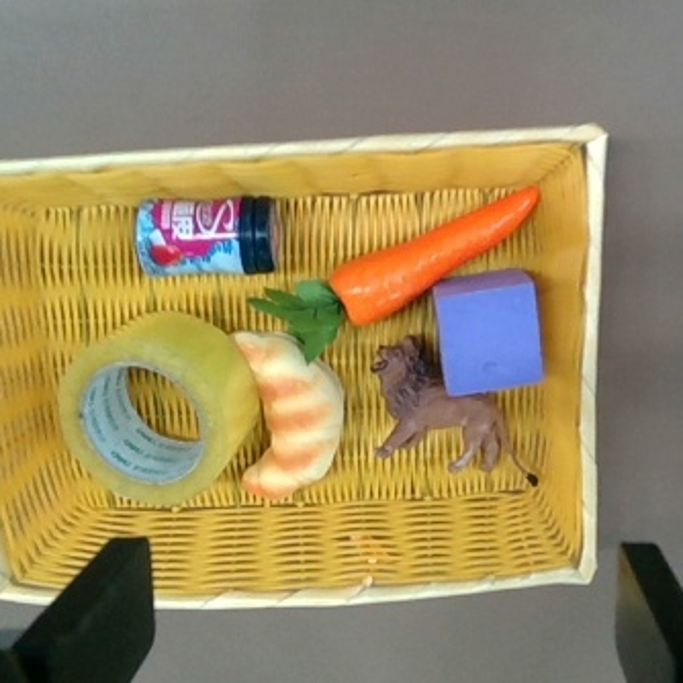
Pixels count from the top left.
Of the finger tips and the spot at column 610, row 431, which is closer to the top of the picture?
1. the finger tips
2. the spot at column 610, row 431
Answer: 2
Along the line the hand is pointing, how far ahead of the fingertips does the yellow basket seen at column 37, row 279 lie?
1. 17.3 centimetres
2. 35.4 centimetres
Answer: 2
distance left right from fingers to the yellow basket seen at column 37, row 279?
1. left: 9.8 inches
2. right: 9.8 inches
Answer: 1
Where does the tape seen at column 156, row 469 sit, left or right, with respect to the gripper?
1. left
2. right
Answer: 1
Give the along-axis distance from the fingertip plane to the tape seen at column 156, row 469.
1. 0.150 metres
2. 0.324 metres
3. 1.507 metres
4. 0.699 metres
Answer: 2
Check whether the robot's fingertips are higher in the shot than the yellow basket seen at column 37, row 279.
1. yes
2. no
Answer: 2
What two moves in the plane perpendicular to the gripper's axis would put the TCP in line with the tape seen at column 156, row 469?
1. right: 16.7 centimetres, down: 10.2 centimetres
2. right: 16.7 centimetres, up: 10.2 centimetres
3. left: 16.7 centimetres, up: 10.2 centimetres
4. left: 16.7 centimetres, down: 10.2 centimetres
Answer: 4
